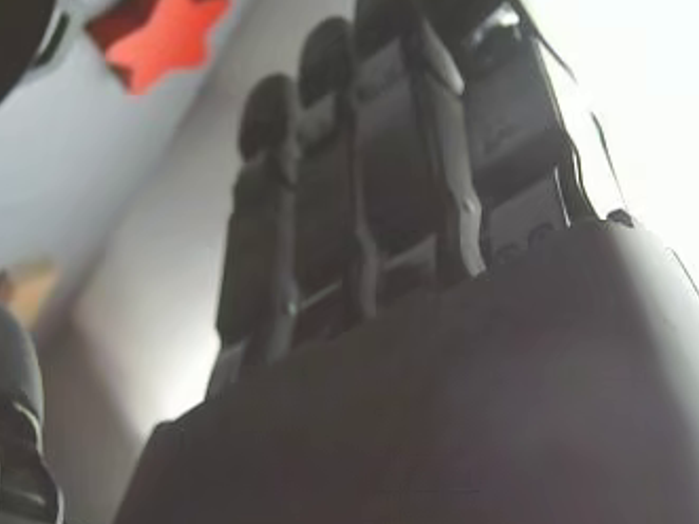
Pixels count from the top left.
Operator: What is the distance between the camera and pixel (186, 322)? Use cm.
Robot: Close to 40.7 cm.
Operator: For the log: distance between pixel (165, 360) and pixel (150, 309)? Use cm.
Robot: About 3.6 cm.
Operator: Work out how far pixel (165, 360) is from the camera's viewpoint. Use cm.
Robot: Around 42.9 cm.
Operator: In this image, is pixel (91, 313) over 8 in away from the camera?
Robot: yep
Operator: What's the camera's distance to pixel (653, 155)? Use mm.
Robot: Somewhere near 285 mm.
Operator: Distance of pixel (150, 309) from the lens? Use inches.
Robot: Somewhere near 16.3 in.
